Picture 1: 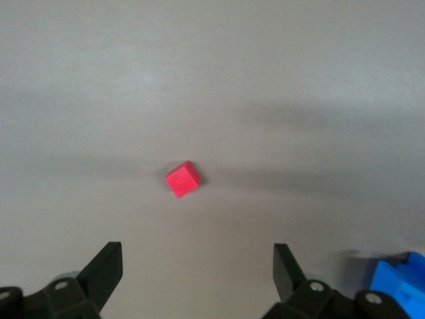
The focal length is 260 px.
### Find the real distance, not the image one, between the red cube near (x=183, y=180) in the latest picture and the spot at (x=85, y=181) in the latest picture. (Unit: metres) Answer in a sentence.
The distance is about 0.160 metres.

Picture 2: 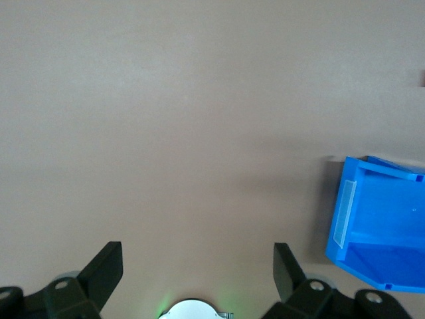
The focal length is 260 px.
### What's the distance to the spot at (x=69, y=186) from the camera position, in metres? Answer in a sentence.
Its depth is about 0.612 metres.

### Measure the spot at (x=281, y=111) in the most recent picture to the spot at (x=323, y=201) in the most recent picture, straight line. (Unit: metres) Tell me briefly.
Straight line: 0.235 metres.

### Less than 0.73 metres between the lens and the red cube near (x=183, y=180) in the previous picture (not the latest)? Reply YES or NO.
YES

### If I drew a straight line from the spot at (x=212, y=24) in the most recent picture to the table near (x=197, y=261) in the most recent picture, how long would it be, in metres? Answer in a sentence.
The distance is about 0.547 metres.

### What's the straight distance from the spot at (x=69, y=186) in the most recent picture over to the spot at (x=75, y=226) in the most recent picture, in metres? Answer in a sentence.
That's roughly 0.103 metres.

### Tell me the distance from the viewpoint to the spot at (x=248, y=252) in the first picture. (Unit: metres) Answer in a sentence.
The depth is 0.404 metres.

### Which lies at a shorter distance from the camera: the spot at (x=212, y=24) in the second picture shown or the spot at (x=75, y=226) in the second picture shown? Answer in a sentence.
The spot at (x=212, y=24) in the second picture shown is nearer.

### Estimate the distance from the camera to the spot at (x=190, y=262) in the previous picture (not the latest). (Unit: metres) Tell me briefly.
Close to 0.413 metres.

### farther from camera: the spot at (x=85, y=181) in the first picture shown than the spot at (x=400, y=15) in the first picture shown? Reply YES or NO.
YES

